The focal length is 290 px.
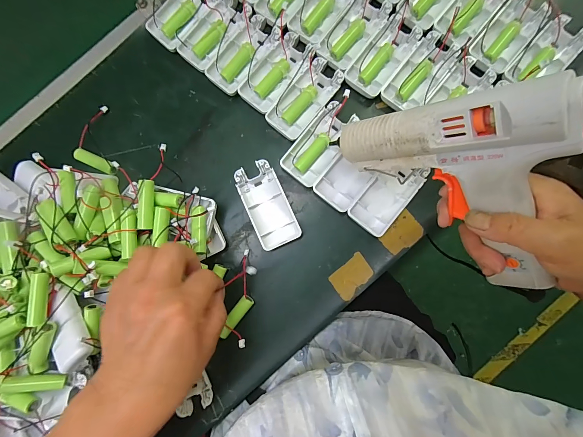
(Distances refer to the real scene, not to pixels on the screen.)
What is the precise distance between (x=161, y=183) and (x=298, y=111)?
0.17 m

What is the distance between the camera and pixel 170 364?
0.21 m

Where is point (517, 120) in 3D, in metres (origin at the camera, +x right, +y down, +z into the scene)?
(0.136, -0.059, 0.175)

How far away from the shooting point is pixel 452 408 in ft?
0.64

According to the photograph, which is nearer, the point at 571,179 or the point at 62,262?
the point at 62,262

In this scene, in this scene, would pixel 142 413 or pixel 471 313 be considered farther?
pixel 471 313

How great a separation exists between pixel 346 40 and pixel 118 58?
27.4 cm

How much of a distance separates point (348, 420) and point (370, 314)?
21.9 cm

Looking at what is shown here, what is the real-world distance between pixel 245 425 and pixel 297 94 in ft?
1.06

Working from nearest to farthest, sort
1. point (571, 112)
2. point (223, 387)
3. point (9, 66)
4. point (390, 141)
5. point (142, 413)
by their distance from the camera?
point (571, 112)
point (142, 413)
point (390, 141)
point (223, 387)
point (9, 66)

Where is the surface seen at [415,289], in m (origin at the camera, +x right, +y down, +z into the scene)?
(0.429, 0.245, 1.001)

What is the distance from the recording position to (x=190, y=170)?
1.111ft

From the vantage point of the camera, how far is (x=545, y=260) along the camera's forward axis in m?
0.20

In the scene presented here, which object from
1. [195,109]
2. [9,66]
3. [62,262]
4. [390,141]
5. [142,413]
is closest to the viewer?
[142,413]

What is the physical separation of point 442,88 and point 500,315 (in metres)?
0.99

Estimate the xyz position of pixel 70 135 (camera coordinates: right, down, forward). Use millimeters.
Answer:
(-263, -99, 344)

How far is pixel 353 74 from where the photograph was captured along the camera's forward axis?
328mm

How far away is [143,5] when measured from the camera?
358 millimetres

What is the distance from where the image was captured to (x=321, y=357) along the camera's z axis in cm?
35.0

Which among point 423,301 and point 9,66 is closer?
point 9,66

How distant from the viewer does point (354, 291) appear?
0.31m

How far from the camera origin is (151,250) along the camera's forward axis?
238 mm

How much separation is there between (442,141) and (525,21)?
0.776 ft
